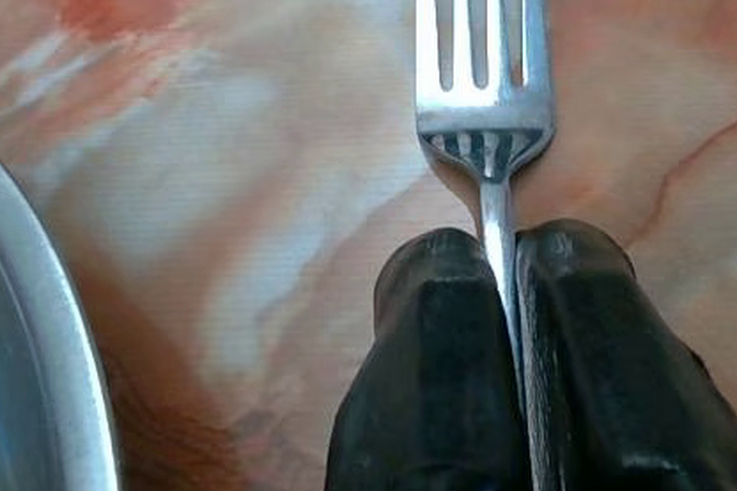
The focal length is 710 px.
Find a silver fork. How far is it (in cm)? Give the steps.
Position in the image: (488, 128)
Edges: (418, 136), (551, 136)
Apparent span = 551 - 418 = 133 px
Physical span: about 2.3 cm
Distance = focal length * physical span / apparent span = 710 * 2.3 / 133 = 12.3 cm
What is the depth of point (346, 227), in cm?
11.4
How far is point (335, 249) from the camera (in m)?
0.112
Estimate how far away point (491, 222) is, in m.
0.116
